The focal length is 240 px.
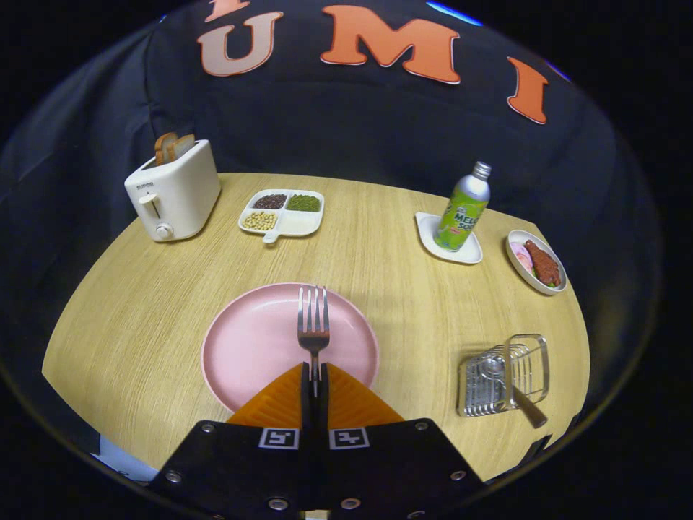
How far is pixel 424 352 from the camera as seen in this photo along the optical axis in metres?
0.277

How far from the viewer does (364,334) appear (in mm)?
267

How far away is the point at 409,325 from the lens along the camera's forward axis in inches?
12.08

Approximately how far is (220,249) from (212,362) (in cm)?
23.4

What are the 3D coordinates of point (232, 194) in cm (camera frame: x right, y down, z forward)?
(-27.5, -19.0, 51.7)

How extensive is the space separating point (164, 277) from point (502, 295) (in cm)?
59.9

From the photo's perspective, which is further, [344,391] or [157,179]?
[157,179]

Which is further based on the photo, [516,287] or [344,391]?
[516,287]

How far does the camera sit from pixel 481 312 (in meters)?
0.333

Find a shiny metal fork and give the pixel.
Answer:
(314, 329)

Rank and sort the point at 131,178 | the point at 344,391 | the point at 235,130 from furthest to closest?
the point at 235,130
the point at 131,178
the point at 344,391

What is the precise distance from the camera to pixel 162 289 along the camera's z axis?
292 mm

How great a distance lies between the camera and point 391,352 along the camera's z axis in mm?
274

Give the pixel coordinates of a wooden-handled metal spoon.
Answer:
(507,386)

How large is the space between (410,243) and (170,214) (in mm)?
439

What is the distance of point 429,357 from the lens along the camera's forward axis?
27.1cm

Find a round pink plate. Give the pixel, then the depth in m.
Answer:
(252, 347), 0.250 m

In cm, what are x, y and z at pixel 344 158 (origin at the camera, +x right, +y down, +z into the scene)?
(0.3, -34.4, 64.3)

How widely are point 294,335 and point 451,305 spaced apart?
0.239 metres

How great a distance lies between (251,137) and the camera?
2.004 ft

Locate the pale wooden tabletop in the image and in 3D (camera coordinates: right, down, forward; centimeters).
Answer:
[396, 238], at (9.6, -4.7, 44.2)
